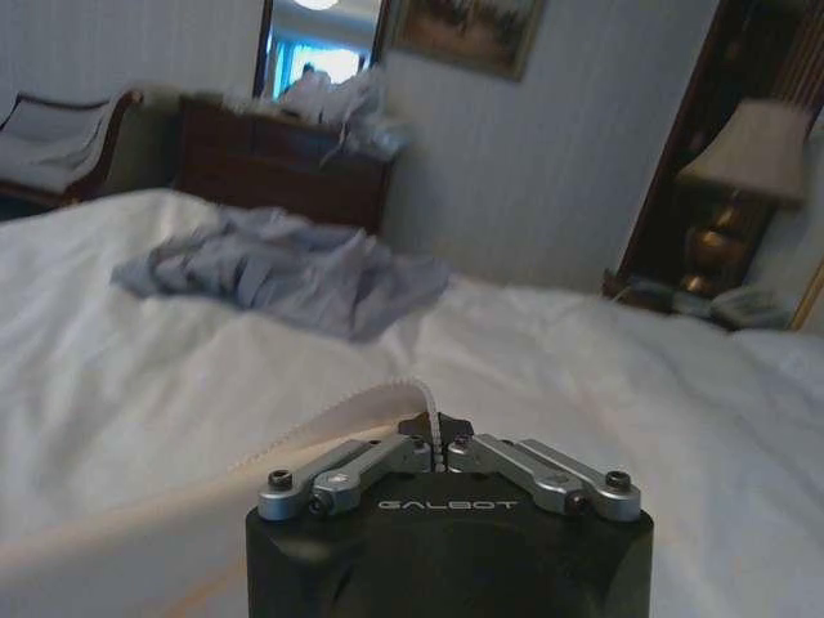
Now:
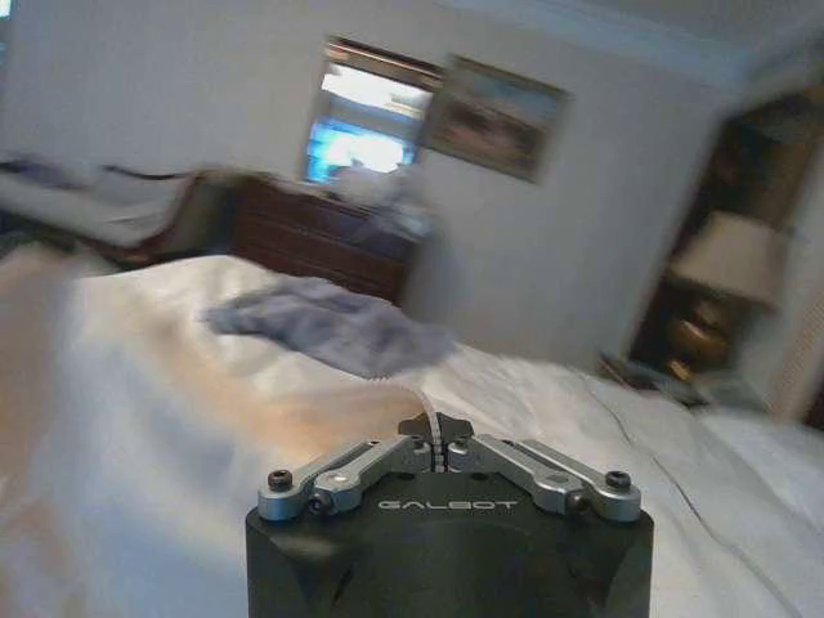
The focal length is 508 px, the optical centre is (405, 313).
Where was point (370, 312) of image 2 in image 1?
[342, 248]
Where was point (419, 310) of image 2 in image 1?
[397, 237]
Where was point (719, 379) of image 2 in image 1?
[741, 292]
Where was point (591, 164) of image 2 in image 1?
[579, 54]
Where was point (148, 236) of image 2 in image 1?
[79, 177]
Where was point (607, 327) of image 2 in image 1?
[600, 239]
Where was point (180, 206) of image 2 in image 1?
[110, 138]
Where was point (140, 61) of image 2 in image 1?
out of view
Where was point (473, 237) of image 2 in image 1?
[451, 150]
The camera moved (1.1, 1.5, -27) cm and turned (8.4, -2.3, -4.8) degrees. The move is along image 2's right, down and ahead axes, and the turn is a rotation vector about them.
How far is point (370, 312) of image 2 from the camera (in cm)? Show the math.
Same point in image 1: (342, 248)
Lens distortion: small
Corrected for the turn = (342, 248) rotated by (-8.4, 2.3, 4.8) degrees = (366, 319)
Disparity in y = 319 − 312 = 7 px, too small to triangulate
Depth ≈ 121.3 cm
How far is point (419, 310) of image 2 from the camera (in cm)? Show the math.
Same point in image 1: (397, 237)
Lens distortion: small
Corrected for the turn = (397, 237) rotated by (-8.4, 2.3, 4.8) degrees = (421, 312)
Disparity in x = 421 − 419 = 2 px, too small to triangulate
Depth ≈ 358.2 cm
